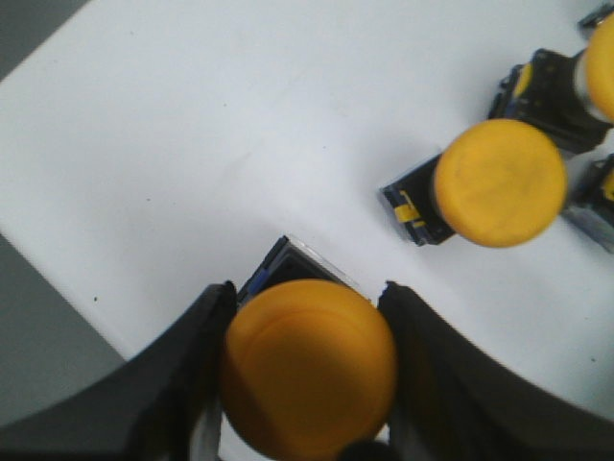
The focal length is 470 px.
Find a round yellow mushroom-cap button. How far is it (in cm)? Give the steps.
Pixel: (500, 173)
Opposite edges: (454, 229), (546, 137)
Span in pixels = sqrt((546 - 454)^2 + (229 - 137)^2) = 130 px
True span: about 3.7 cm
Distance = focal length * true span / span in pixels = 470 * 3.7 / 130 = 13.4 cm
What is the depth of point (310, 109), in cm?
21.1
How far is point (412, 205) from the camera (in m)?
0.177
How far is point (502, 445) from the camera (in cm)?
6.2
